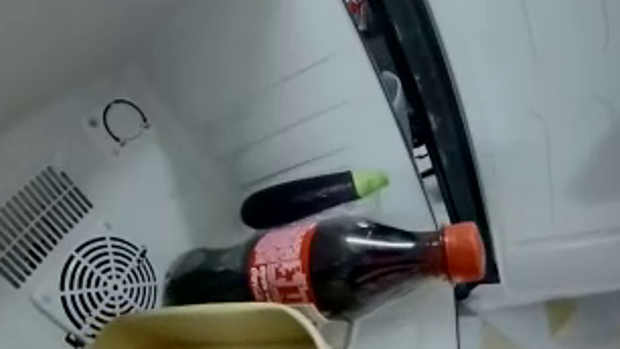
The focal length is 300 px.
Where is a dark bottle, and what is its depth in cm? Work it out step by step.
Position in the image: (337, 266)
Edge pixels: (325, 220), (325, 313)
Span in pixels = 313 - 220 = 93 px
True span ~ 5.1 cm
Distance from the camera = focal length * true span / span in pixels = 300 * 5.1 / 93 = 16.5 cm
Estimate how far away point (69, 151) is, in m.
0.199
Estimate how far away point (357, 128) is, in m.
0.272
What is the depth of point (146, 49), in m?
0.243
